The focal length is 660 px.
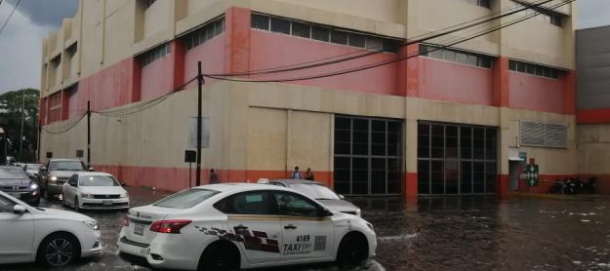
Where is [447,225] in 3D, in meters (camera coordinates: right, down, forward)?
(4.23, 2.68, 19.77)

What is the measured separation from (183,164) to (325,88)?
860 cm

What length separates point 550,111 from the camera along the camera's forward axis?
151 ft

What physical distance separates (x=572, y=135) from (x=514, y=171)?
7.01 m

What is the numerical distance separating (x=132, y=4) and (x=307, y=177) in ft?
70.1

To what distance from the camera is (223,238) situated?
9.55 metres

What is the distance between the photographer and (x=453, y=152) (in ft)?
131

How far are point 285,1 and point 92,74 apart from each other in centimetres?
2771

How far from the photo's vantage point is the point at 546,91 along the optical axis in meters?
46.1

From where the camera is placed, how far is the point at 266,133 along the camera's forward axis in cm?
3144

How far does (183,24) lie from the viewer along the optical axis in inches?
1425

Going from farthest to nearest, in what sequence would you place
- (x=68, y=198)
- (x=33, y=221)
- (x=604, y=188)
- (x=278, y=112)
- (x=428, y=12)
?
(x=604, y=188) → (x=428, y=12) → (x=278, y=112) → (x=68, y=198) → (x=33, y=221)

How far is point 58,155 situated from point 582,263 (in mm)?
62791

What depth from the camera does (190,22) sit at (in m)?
35.3

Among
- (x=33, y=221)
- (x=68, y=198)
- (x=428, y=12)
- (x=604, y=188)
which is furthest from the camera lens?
(x=604, y=188)

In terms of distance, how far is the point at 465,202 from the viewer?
33921mm

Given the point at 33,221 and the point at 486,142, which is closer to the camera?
the point at 33,221

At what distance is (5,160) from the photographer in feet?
148

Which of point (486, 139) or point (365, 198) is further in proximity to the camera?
point (486, 139)

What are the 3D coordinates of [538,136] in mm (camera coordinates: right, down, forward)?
(15690, 92, 44691)

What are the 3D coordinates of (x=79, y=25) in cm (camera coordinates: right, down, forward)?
(-2054, -1000, 5994)

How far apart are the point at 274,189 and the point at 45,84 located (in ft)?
246
